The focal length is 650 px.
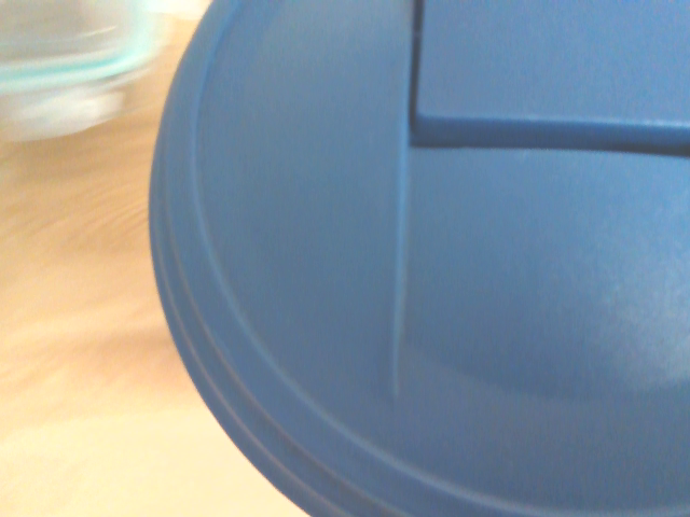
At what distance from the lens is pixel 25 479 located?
361mm

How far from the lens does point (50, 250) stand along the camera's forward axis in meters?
0.403

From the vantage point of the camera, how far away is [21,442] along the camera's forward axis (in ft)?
1.200

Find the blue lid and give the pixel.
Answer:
(432, 269)

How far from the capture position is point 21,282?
39.3cm

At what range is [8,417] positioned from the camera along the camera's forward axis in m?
0.369
